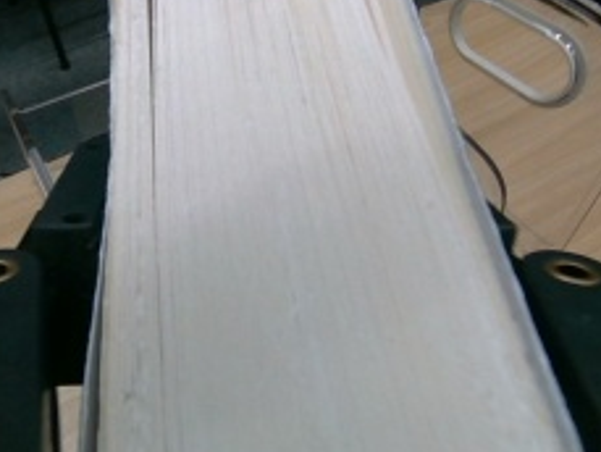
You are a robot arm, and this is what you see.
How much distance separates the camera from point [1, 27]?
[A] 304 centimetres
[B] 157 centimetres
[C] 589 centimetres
[B]

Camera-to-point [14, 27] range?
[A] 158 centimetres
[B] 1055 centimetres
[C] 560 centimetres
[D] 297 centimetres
[A]

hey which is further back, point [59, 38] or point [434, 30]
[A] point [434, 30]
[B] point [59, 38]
[B]

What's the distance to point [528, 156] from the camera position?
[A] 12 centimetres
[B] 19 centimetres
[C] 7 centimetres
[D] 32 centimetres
[D]

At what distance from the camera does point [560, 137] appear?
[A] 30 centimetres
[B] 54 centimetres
[A]

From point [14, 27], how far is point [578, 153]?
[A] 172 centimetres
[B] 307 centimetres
[A]

